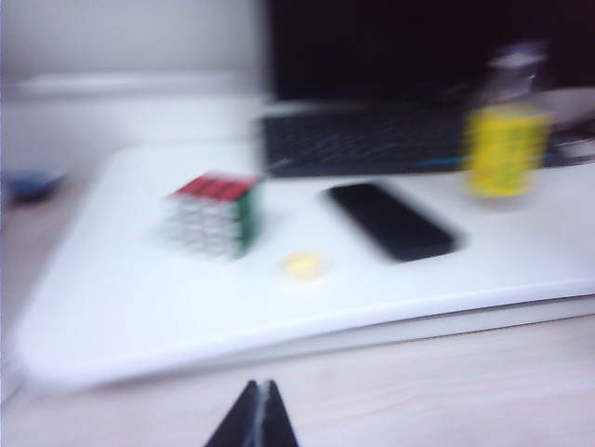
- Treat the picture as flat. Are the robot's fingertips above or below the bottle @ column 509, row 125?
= below
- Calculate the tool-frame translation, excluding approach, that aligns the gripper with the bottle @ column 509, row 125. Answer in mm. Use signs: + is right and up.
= +206, -38
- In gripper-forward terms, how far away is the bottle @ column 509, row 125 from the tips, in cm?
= 35.0
